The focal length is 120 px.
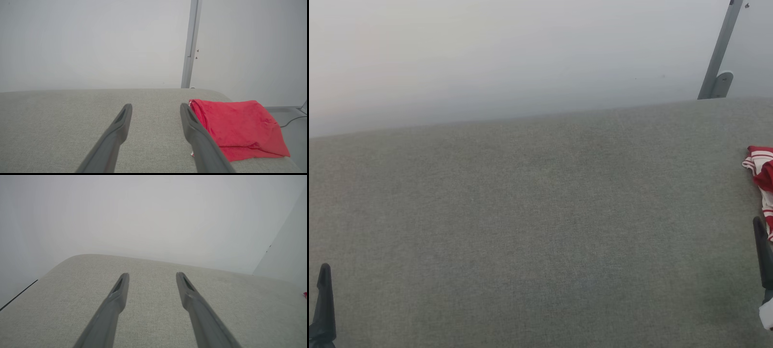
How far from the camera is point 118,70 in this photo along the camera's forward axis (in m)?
0.630

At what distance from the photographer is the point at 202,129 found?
7.9 cm

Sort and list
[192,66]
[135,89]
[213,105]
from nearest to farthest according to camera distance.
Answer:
[213,105] → [135,89] → [192,66]

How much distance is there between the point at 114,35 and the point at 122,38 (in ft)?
0.127

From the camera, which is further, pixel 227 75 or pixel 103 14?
pixel 227 75

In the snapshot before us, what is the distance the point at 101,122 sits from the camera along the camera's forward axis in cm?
29.6

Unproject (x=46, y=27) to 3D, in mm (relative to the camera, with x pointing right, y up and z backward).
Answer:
(-479, 261, -507)

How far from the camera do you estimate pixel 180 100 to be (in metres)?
0.399

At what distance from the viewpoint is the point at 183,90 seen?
479 millimetres

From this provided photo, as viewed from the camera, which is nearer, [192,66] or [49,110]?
[49,110]

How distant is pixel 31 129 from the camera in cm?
27.3

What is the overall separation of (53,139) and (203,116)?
330 millimetres

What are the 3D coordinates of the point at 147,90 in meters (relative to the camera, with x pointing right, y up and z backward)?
(-0.022, -0.016, -0.468)

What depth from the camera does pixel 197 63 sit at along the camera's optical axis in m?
0.699

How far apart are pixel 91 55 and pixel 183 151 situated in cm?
57.8

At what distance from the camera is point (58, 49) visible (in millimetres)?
555

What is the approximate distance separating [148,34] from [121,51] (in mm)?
154

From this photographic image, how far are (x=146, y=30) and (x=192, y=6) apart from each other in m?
0.242

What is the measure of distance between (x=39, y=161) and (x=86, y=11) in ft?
1.789

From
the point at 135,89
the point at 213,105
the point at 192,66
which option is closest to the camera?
the point at 213,105

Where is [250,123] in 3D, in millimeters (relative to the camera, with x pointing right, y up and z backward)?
(216, -82, -259)

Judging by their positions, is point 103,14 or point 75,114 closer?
point 75,114

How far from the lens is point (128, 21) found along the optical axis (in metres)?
0.535
